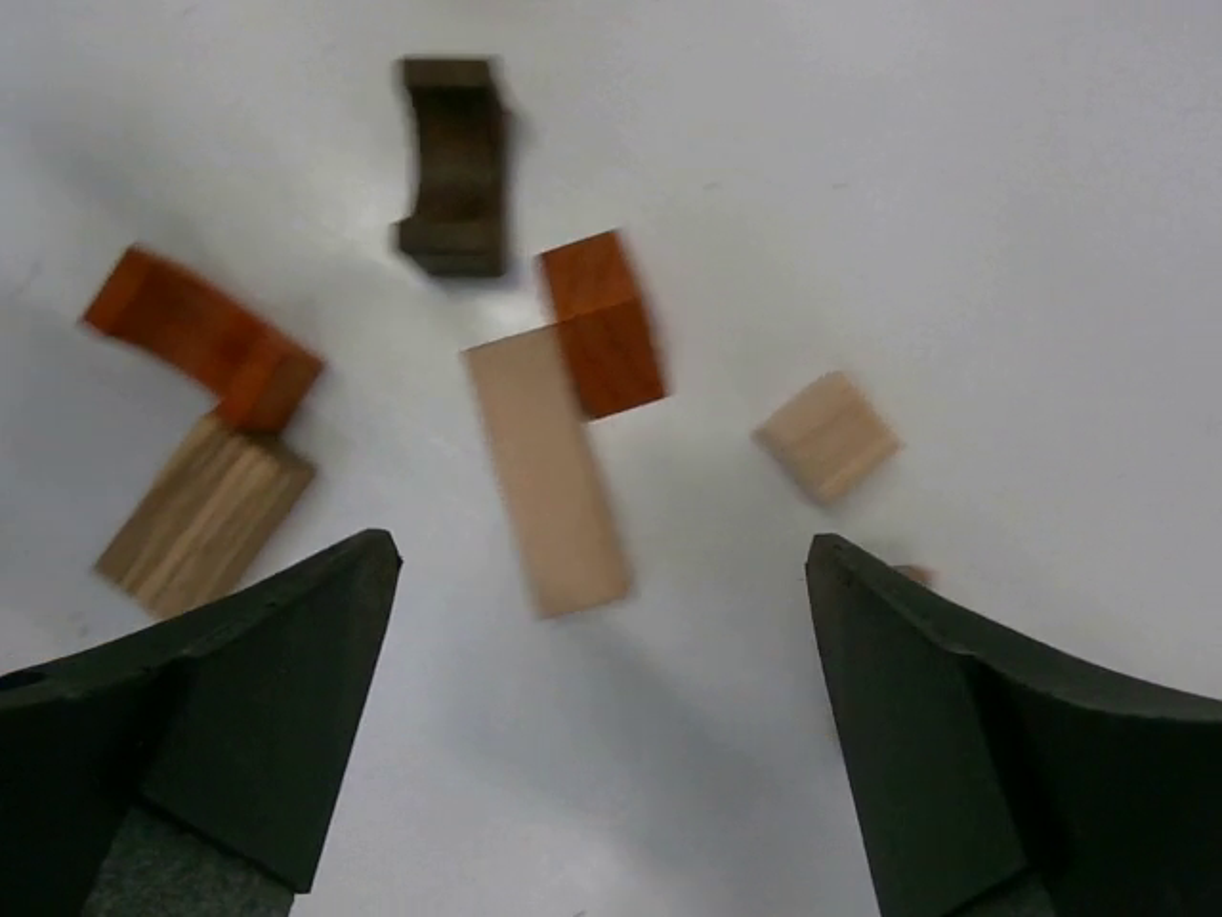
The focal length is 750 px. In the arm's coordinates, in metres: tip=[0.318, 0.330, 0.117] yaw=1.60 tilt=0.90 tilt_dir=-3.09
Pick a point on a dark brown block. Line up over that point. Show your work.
Dark brown block: at (596, 295)
Spot straight below the gripper: (621, 520)
Gap right in the image ≈ -0.006 m
Gap up in the image ≈ 0.069 m
Image right, in the arm's axes = (cos(yaw), sin(yaw)) = (cos(1.60), sin(1.60)) = (-0.029, 1.000)
Image up, in the arm's axes = (-sin(yaw), cos(yaw)) = (-1.000, -0.029)
Move = gap right * image right + gap up * image up = -0.006 * (-0.029, 1.000) + 0.069 * (-1.000, -0.029) = (-0.069, -0.008) m
New position = tip + move = (0.318, 0.330) + (-0.069, -0.008) = (0.249, 0.322) m
Distance to move = sqrt((-0.069)^2 + (-0.008)^2) = 0.069 m
Lined up before the move (within 0.02 m)? 0.069 >= 0.02, so no
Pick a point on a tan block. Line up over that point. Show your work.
Tan block: at (829, 438)
Spot straight below the gripper: (621, 520)
Gap right in the image ≈ 0.063 m
Gap up in the image ≈ 0.025 m
Image right, in the arm's axes = (cos(yaw), sin(yaw)) = (cos(1.60), sin(1.60)) = (-0.029, 1.000)
Image up, in the arm's axes = (-sin(yaw), cos(yaw)) = (-1.000, -0.029)
Move = gap right * image right + gap up * image up = 0.063 * (-0.029, 1.000) + 0.025 * (-1.000, -0.029) = (-0.027, 0.062) m
New position = tip + move = (0.318, 0.330) + (-0.027, 0.062) = (0.291, 0.392) m
Distance to move = sqrt((-0.027)^2 + 0.062^2) = 0.068 m
Lined up before the move (within 0.02 m)? 0.068 >= 0.02, so no
